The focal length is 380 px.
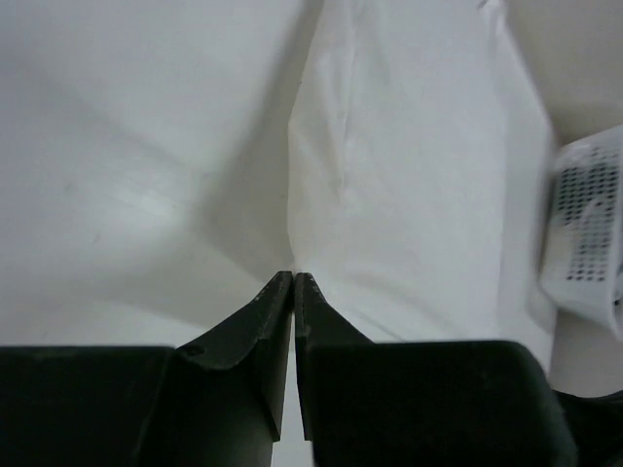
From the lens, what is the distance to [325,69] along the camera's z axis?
0.26 meters

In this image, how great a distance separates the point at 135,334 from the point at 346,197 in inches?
6.55

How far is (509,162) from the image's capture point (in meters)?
0.53

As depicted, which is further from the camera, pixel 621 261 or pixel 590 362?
pixel 590 362

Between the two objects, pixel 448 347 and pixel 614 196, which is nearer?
pixel 448 347

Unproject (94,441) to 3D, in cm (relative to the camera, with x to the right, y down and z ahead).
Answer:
(-1.6, 1.6, 2.9)

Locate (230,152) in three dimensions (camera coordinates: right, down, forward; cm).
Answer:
(-4.4, -5.1, 22.3)

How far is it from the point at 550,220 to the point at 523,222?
12.2 cm

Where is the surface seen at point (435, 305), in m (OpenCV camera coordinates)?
(0.143, 0.073, 0.412)

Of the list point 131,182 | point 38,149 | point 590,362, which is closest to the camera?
point 38,149

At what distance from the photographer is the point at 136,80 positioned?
0.608 feet

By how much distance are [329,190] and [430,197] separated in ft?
0.52

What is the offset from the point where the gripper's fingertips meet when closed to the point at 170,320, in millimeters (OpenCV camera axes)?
(-67, 27, 53)

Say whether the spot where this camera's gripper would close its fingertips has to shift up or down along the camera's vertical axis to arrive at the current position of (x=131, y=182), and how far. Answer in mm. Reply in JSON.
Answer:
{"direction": "up", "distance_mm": 44}

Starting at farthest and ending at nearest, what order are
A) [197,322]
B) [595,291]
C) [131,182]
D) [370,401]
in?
[595,291], [197,322], [131,182], [370,401]

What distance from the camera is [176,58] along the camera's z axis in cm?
19.9

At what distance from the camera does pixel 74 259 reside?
0.17m

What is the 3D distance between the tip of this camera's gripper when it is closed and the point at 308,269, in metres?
0.11

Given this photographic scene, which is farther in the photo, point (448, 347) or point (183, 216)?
point (183, 216)

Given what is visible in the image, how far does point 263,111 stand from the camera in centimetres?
23.8

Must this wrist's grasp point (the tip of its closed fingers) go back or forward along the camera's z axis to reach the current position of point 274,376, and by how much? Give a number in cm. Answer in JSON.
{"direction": "back", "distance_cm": 4.4}

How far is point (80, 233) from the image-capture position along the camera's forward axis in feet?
0.56

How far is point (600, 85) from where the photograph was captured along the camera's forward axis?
583 millimetres

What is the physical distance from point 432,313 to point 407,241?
0.11 m

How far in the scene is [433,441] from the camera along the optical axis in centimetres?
2.9

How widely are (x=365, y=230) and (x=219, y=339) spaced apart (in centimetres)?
22.9

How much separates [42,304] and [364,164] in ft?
0.74
